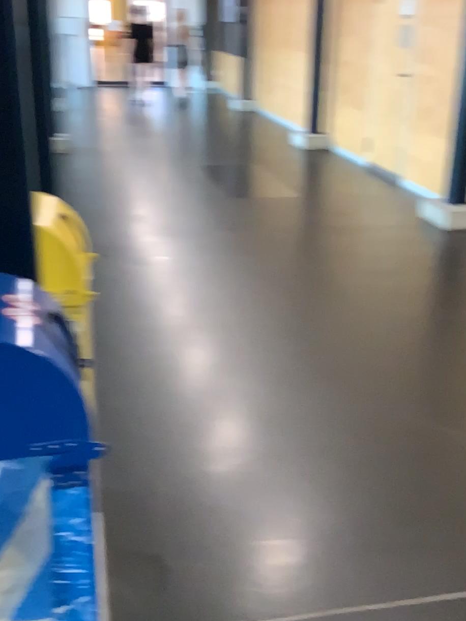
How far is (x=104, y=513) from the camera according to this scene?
262 cm

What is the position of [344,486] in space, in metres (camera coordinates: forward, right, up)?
(2.89, 0.40, -0.63)

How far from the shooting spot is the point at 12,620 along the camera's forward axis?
154 cm

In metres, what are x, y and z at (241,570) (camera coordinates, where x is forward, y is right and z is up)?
(2.44, 0.02, -0.79)

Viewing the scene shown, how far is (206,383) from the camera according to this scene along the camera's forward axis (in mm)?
3663

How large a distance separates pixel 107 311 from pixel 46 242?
2580 millimetres

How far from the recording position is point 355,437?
323 cm

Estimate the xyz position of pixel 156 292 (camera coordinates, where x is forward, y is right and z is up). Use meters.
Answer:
(4.77, -0.45, 0.11)

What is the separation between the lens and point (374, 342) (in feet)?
13.6

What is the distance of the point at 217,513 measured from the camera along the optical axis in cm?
271

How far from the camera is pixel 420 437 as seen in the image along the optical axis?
10.6ft

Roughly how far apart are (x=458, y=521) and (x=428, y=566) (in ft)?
0.94

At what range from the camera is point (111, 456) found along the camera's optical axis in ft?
9.88

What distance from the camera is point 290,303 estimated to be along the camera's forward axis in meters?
4.63
